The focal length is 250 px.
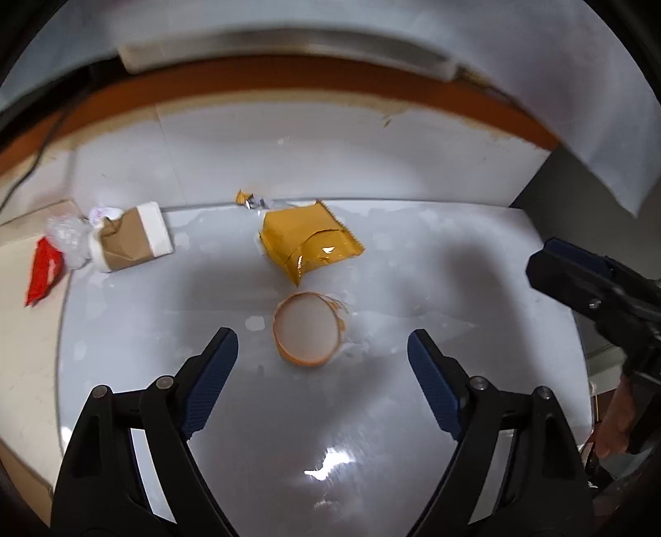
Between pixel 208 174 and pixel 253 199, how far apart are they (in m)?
0.055

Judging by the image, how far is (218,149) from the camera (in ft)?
0.645

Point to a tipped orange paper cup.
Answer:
(307,333)

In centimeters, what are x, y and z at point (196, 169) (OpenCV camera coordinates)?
(-12.5, -9.0, 20.9)

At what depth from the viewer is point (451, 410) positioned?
0.059 meters

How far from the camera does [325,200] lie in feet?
0.901

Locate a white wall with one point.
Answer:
(330,157)

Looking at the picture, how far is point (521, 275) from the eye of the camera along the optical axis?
0.886 feet

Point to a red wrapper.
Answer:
(41, 272)

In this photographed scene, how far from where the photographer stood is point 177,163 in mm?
198

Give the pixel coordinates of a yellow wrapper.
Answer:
[307, 244]

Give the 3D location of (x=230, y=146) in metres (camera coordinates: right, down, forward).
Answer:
(-0.085, -0.104, 0.197)

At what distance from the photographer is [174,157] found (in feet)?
0.628

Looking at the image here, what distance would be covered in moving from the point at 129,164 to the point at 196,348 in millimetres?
190

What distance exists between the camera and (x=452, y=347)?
212mm

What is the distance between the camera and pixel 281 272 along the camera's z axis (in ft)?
0.746

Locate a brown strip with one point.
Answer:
(288, 78)

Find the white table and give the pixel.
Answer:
(372, 433)
